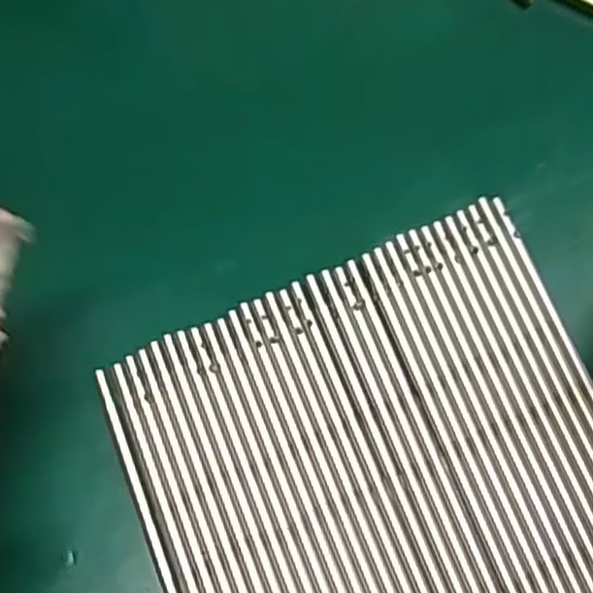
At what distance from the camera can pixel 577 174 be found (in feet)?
1.124

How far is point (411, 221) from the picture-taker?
33.8 cm

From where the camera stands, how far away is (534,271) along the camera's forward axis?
31.7 centimetres

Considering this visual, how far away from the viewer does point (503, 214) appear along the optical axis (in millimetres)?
332

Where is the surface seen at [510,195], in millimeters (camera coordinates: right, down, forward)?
(100, -43, 337)

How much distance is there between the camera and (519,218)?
33.0 cm

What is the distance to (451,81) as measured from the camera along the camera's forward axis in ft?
1.239

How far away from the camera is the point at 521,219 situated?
33.0 centimetres

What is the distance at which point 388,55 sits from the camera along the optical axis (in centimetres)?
39.2

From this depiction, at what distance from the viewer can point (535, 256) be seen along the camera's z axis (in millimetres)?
320

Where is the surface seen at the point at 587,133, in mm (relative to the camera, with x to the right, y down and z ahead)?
(141, -75, 353)
